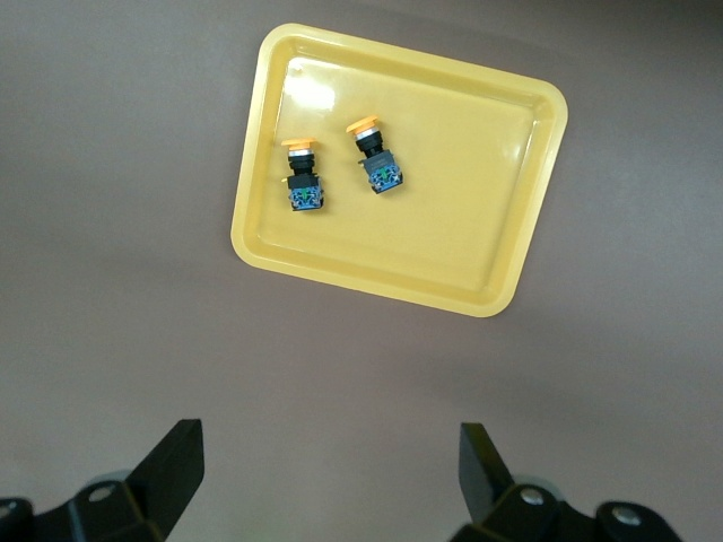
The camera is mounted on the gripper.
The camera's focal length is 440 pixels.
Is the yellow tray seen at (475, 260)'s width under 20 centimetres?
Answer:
no
